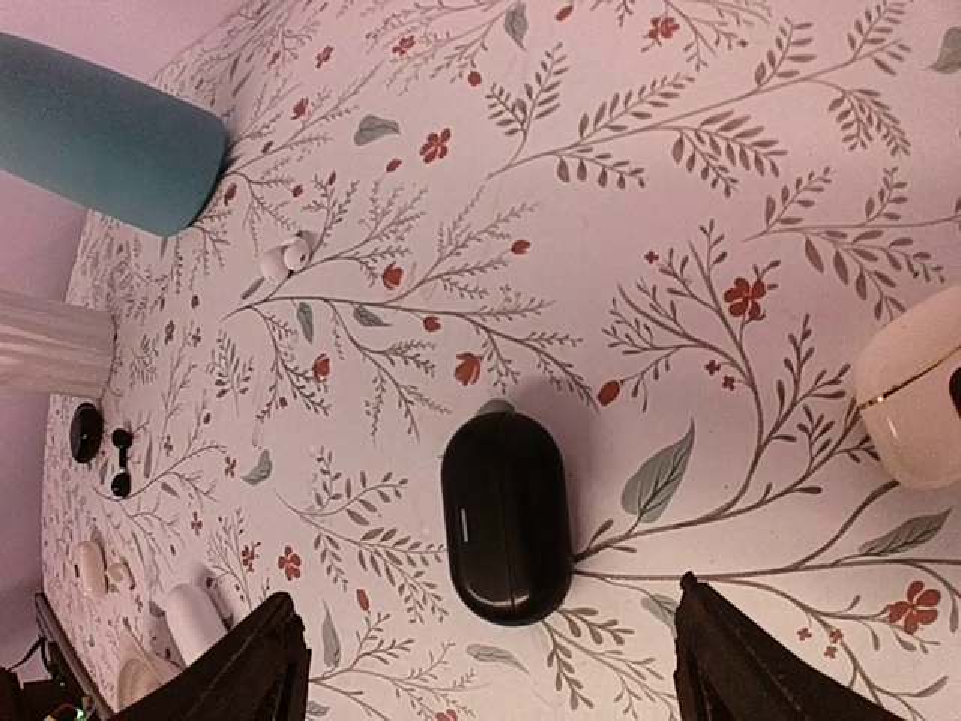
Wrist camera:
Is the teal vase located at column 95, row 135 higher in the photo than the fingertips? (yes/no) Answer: Yes.
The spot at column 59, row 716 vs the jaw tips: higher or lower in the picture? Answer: In the picture, the spot at column 59, row 716 appears lower than the jaw tips.
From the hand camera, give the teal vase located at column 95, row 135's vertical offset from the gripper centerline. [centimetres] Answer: Moving 11.2 cm up aligns it.
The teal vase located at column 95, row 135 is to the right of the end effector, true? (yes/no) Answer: no
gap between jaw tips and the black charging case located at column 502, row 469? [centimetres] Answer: My estimate: 5.5 cm.
